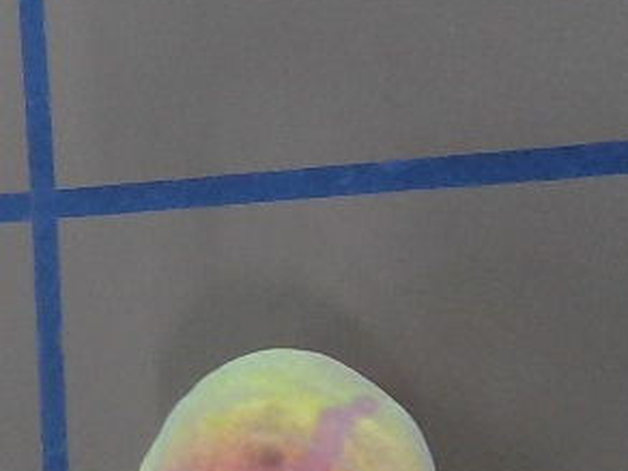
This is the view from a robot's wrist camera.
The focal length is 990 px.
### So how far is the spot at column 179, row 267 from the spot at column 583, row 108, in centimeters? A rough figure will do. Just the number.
14

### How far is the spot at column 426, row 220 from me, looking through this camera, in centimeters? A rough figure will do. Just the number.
31

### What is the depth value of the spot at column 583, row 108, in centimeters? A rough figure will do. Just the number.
29

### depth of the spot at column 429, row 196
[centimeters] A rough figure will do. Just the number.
31

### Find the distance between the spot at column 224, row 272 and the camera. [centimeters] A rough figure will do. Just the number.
33

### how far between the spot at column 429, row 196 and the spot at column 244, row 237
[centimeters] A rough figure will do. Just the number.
6

